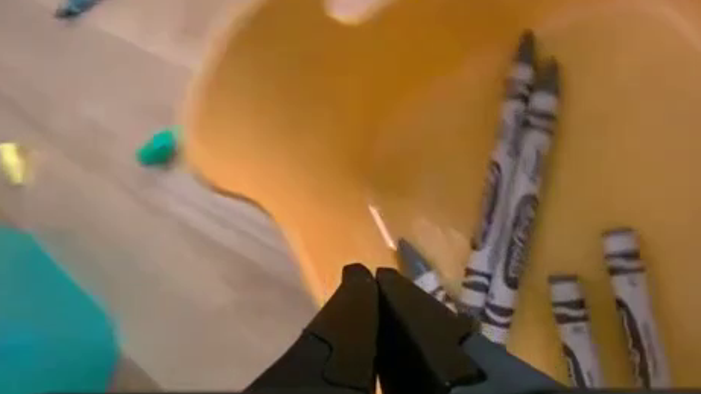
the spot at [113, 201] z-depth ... 24.3 centimetres
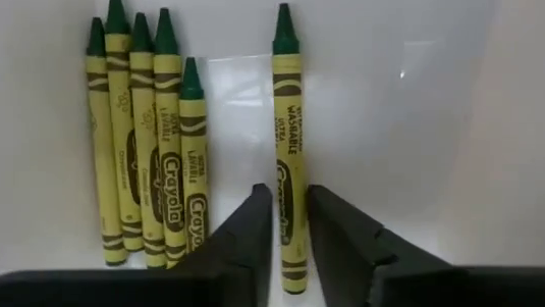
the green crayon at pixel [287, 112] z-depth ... 10.1 centimetres
